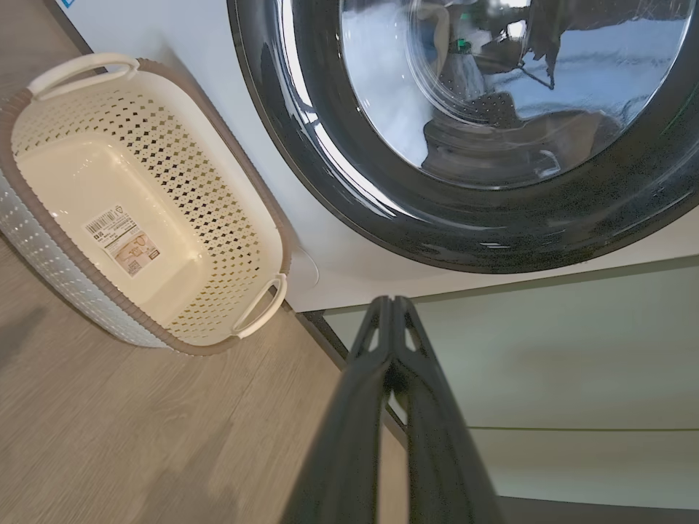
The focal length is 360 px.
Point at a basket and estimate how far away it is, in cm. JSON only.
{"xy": [130, 206], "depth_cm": 46.5}
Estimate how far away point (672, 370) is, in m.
0.52
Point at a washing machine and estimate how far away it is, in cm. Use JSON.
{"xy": [493, 143], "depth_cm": 38.7}
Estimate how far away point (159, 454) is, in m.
0.45
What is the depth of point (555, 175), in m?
0.39
